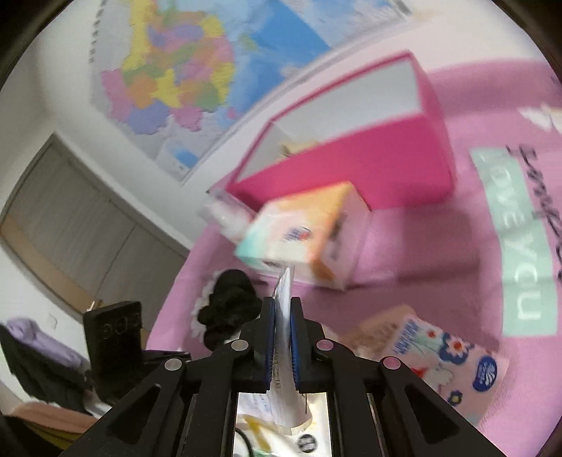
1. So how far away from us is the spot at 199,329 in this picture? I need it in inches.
12in.
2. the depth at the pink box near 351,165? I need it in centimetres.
Depth: 16cm.
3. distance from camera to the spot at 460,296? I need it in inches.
It's roughly 4in from the lens.
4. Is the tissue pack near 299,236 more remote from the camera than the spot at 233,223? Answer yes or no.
No.
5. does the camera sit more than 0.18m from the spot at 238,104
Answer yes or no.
Yes.
